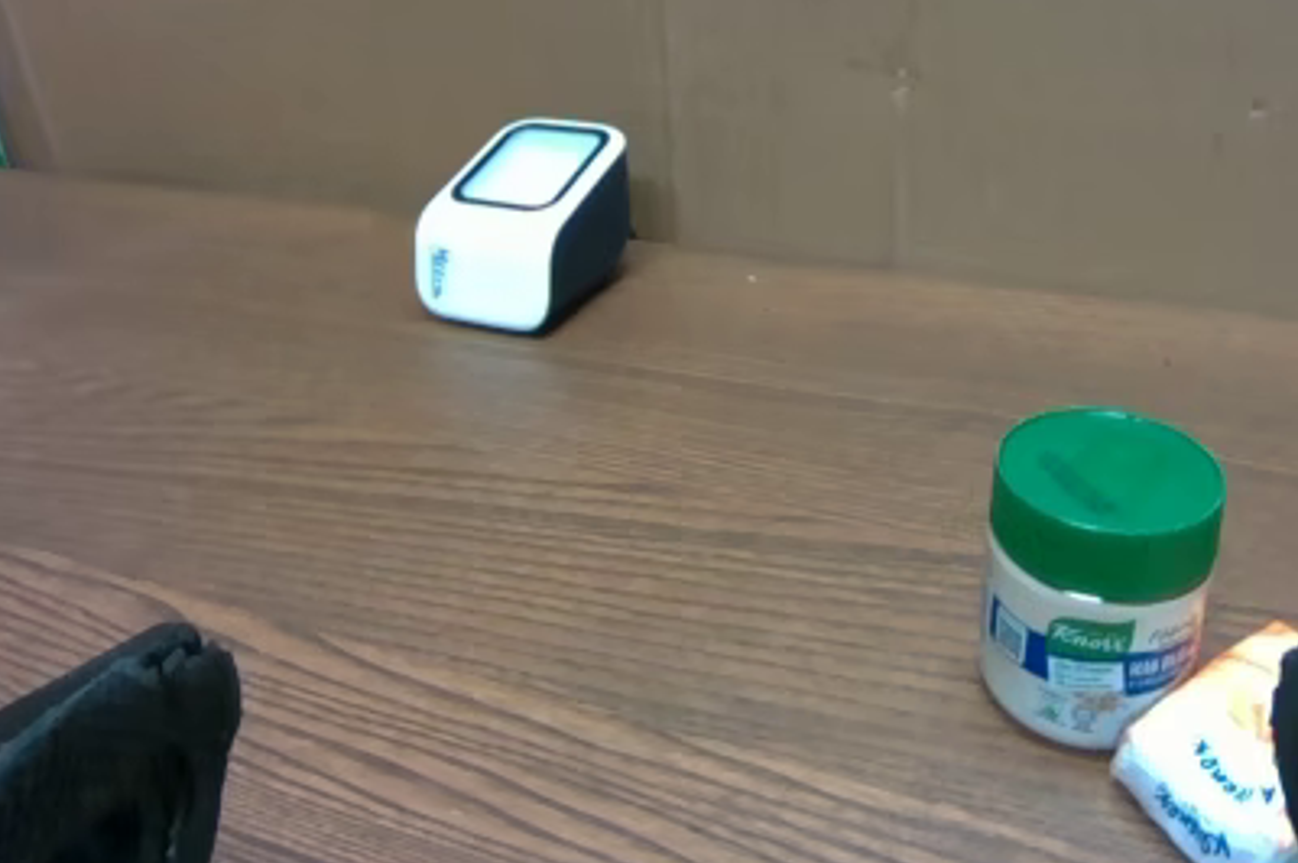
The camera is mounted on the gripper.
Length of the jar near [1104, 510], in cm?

about 9.9 cm

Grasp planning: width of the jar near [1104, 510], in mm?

about 59 mm

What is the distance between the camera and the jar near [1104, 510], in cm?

about 29.1 cm

